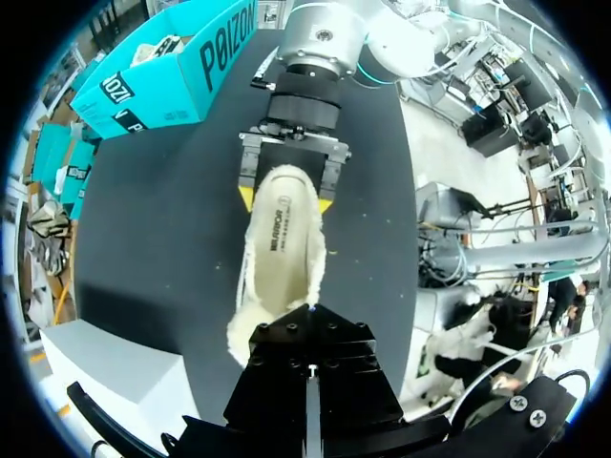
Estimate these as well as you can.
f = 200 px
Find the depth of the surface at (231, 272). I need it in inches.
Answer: Its depth is about 10.0 inches.
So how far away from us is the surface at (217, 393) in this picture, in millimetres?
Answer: Approximately 218 millimetres.
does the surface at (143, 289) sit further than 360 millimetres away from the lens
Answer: No.
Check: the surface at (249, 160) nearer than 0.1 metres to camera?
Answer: No.
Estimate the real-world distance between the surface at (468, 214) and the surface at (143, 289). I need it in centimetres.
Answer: About 137.6 centimetres.
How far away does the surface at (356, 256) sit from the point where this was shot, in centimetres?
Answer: Depth: 29.8 centimetres.
